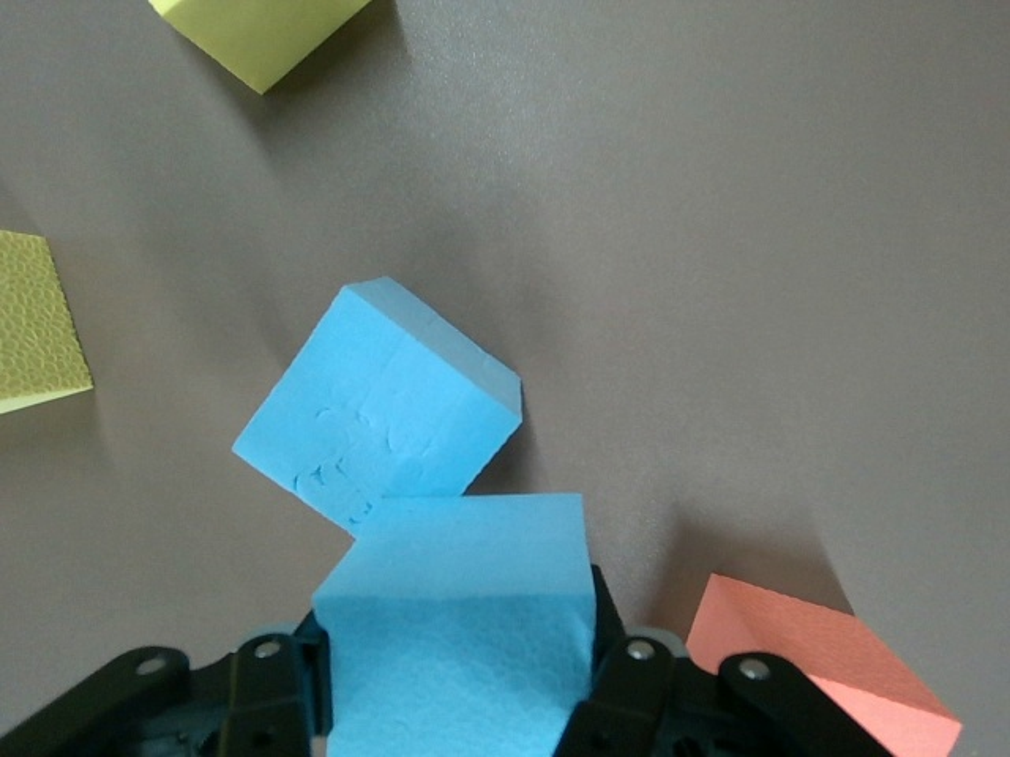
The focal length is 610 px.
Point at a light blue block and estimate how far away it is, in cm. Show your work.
Location: (390, 406)
Edges: (298, 355), (473, 479)
Apparent span = √((473 - 298)² + (479 - 355)²) = 214 px
Real span ≈ 6.0 cm
Distance = focal length · real span / apparent span = 610 · 6.0 / 214 = 17.1 cm
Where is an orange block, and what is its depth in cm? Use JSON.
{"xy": [742, 615], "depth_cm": 20.7}
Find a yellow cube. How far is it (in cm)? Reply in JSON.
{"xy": [43, 366], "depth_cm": 21.6}
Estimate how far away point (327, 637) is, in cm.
12.5
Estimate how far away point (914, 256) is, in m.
0.22
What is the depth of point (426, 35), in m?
0.22
